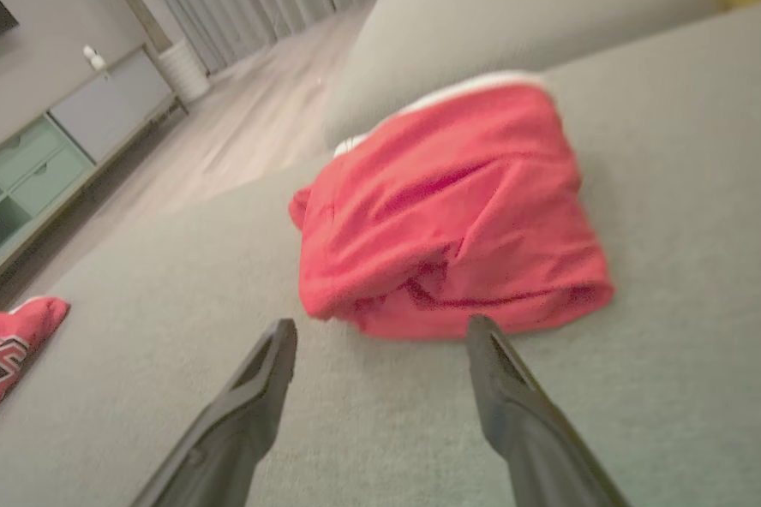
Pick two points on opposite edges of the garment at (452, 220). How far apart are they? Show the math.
Actual size ≈ 14.4 cm
Edges: (300, 266), (580, 183)
Size in the image = √((580 − 300)² + (266 − 183)²) = 292 px
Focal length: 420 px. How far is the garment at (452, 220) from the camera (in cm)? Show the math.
Distance from the camera = focal length × actual size / size in the image = 420 × 14.4 / 292 = 20.7 cm
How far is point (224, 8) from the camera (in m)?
3.405
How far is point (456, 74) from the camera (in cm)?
56.6
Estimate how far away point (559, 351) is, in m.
0.186
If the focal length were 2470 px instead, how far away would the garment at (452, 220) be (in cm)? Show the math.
Distance from the camera = focal length × actual size / size in the image = 2470 × 14.4 / 292 = 121.8 cm
